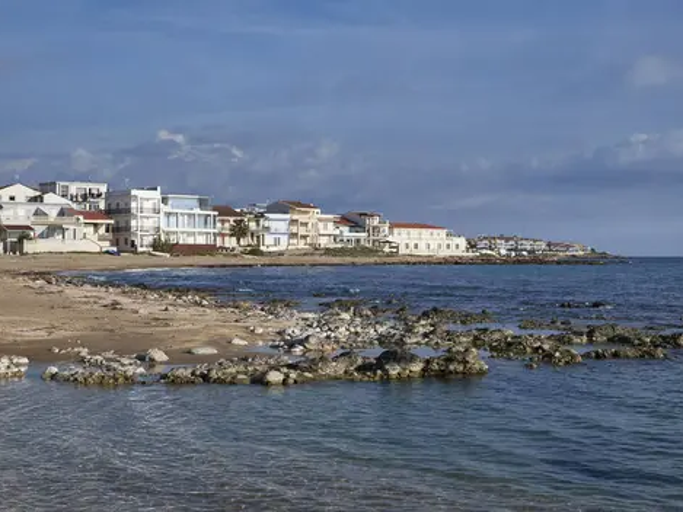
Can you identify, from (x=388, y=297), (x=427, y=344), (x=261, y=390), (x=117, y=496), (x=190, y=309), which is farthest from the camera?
(x=388, y=297)

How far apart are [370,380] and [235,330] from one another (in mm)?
9973

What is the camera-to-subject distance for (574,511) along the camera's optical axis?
1047 centimetres

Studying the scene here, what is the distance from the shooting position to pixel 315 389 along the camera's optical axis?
17938 millimetres

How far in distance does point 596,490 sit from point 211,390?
8.74 metres

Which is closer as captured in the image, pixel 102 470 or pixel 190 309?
pixel 102 470

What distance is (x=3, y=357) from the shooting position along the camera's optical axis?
20.0 metres

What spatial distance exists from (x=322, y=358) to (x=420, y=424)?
216 inches

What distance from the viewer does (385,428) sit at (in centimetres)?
1466

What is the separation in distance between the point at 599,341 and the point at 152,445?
65.4 feet

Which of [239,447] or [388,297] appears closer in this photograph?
[239,447]

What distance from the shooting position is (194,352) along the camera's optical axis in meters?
22.3

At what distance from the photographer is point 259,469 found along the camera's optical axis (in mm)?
11946

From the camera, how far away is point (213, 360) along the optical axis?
21393mm

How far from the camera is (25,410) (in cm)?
1506

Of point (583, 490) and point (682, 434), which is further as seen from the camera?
point (682, 434)

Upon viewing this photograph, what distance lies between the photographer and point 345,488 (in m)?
11.2

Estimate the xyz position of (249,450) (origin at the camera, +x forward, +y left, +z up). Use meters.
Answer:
(12.96, 1.44, -3.06)

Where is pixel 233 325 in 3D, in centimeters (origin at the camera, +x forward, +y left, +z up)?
(3010, 393, -253)

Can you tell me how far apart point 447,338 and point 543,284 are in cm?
4867

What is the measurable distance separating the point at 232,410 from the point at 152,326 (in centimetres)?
1344

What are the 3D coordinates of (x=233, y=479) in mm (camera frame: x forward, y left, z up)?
(11439, 1495, -3102)

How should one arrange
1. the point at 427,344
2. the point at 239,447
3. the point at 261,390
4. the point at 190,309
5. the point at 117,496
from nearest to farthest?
the point at 117,496, the point at 239,447, the point at 261,390, the point at 427,344, the point at 190,309
